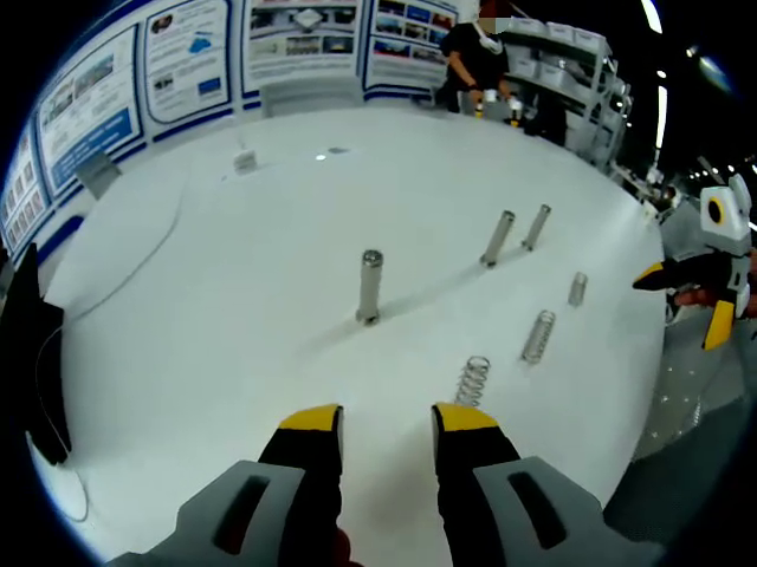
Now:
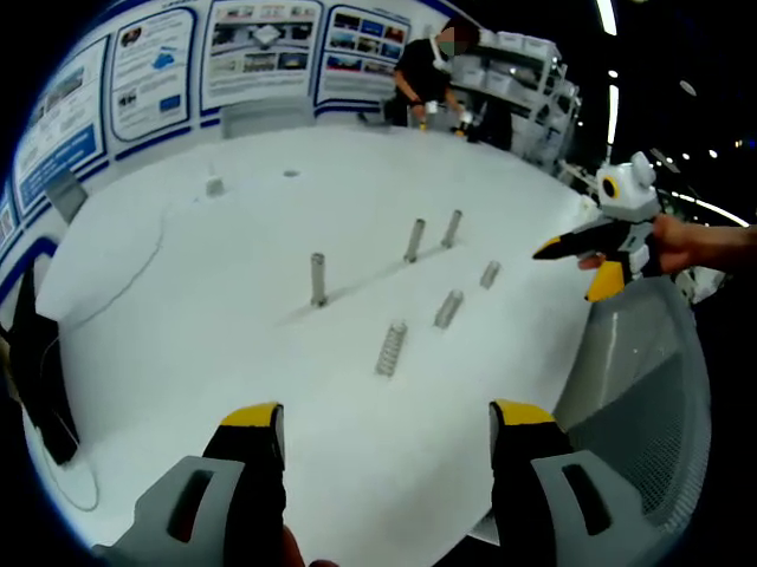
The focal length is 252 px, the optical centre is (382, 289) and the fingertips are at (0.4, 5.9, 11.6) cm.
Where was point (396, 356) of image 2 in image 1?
[477, 401]
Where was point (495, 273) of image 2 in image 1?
[583, 288]
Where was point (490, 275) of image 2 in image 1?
[579, 291]
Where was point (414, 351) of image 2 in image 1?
[496, 397]
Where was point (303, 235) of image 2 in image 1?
[352, 228]
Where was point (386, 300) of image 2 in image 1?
[457, 319]
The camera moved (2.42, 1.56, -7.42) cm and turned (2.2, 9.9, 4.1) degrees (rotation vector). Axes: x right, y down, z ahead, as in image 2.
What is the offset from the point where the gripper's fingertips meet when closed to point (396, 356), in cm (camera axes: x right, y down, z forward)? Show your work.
In image 1: (477, 401)
Lens distortion: too large to triangulate
Estimated depth ~ 21.5 cm
Right of the camera ~ 1.2 cm
Down from the camera ~ 5.9 cm
Offset = (right, down, depth) - fingertips = (1.2, 5.9, 21.5) - (0.4, 5.9, 11.6) = (0.8, 0.0, 9.9) cm
Between the fingers? no
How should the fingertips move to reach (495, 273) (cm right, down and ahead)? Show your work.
In image 1: (583, 288)
Lens distortion: too large to triangulate
Estimated depth ~ 31.5 cm
Right of the camera ~ 15.1 cm
Down from the camera ~ -2.1 cm
Offset = (right, down, depth) - fingertips = (15.1, -2.1, 31.5) - (0.4, 5.9, 11.6) = (14.7, -8.0, 19.9) cm
Between the fingers? no
